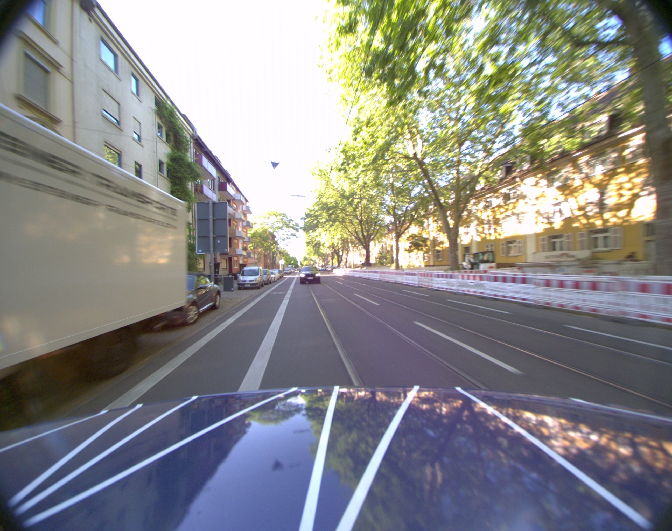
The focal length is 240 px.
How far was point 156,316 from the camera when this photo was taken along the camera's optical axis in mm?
4443

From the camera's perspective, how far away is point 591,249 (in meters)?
18.7

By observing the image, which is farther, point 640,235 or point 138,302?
point 640,235

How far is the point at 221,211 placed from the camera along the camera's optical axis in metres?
11.4

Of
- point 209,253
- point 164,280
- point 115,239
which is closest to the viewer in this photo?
point 115,239

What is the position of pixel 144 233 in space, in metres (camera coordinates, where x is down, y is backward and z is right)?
(-0.61, -4.12, -3.36)

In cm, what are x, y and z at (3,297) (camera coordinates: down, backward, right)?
(27, -218, -308)

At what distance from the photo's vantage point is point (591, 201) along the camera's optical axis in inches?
731

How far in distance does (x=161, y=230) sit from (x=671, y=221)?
13762mm

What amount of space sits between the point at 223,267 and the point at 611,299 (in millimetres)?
34119

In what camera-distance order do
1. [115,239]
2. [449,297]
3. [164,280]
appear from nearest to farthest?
[115,239] < [164,280] < [449,297]

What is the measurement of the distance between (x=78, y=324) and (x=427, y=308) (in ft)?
29.7

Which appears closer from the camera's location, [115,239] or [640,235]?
[115,239]

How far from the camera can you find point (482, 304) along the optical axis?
990cm

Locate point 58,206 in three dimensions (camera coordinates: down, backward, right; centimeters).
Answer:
(-70, -267, -316)

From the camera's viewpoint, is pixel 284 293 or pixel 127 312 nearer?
pixel 127 312

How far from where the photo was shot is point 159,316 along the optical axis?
14.9 ft

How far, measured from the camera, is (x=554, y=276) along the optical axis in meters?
10.1

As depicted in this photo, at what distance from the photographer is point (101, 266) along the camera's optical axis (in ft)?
10.6

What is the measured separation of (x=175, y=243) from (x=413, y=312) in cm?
726

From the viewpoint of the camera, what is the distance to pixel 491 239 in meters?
28.4

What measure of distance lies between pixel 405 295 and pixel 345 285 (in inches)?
317

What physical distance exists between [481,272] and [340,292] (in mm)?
11823
